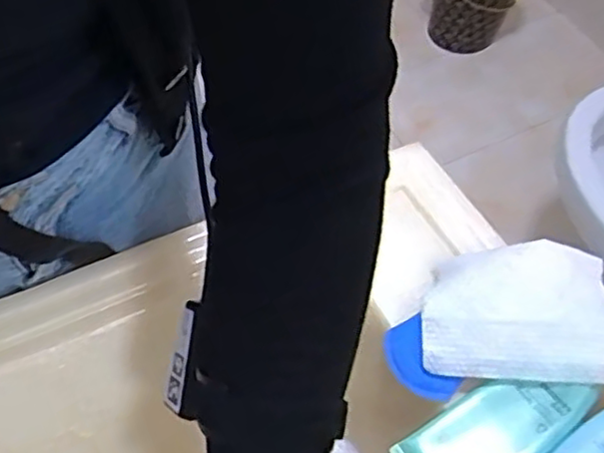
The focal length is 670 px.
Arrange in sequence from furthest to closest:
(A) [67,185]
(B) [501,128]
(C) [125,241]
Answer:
(B) [501,128] → (C) [125,241] → (A) [67,185]

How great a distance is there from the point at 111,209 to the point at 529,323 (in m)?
0.29

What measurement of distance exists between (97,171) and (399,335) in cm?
24.5

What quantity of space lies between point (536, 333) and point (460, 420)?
0.08 metres

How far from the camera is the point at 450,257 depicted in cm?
56.3

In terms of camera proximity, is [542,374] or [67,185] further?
[542,374]

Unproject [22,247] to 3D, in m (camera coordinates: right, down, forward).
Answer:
(-0.165, 0.013, 0.381)

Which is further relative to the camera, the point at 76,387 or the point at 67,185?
the point at 76,387

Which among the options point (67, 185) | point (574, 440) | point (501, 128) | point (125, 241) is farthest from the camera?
point (501, 128)

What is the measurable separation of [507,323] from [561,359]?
0.125ft

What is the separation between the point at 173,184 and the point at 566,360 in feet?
1.01

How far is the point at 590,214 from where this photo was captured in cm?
113.3

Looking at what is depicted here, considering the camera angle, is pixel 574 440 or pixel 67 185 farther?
pixel 574 440

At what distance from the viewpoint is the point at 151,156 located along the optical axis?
0.48 m

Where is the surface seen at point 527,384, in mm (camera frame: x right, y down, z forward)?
(147, 104, 482)

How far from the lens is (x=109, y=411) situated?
50.3 centimetres

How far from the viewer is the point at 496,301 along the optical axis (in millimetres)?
493

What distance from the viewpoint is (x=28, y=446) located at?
49.2 centimetres

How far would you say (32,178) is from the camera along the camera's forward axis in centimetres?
37.4

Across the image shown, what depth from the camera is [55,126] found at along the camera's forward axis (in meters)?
0.35

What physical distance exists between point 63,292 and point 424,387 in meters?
0.27

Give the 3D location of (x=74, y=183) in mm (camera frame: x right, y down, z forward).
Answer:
(-142, -27, 404)

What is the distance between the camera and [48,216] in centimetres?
39.6
